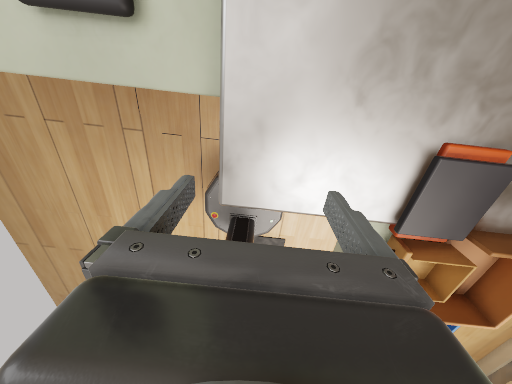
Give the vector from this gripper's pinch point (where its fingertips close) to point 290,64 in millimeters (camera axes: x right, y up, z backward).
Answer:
(46, 187, -117)

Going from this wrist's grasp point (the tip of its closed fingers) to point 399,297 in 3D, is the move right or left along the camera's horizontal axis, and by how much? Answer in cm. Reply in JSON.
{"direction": "right", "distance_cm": 4.2}

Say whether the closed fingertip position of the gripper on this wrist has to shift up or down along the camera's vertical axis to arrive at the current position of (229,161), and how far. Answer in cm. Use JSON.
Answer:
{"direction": "up", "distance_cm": 5.7}

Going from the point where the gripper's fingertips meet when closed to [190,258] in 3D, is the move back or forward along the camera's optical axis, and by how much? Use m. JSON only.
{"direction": "back", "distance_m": 0.097}

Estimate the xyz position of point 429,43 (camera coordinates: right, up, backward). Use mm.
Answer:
(237, 203, -263)

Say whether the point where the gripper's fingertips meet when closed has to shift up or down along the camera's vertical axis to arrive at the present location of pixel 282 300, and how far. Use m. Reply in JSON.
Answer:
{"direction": "down", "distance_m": 0.031}

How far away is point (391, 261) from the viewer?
7.6 centimetres

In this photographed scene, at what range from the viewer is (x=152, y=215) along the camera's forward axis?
10.5 centimetres

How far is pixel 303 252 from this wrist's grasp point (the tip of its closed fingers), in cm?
9.3

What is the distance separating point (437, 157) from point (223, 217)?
1100mm

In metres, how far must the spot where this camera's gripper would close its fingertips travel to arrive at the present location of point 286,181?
0.21

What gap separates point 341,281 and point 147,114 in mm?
1468

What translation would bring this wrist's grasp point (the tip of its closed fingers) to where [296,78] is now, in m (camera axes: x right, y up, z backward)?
(0.057, 0.172, -0.125)

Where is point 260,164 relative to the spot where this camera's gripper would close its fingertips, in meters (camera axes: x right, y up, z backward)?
(0.004, 0.052, -0.191)

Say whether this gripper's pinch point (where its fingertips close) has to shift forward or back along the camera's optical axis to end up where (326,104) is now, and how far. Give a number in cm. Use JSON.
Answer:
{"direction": "forward", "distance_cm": 14.0}

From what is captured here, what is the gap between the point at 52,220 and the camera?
168.0 cm

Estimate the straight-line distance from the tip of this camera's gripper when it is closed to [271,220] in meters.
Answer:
1.11

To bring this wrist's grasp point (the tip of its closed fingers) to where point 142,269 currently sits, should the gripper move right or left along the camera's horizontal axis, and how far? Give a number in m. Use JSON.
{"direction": "left", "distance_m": 0.040}

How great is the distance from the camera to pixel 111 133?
1297mm

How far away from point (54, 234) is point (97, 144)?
43.81 inches
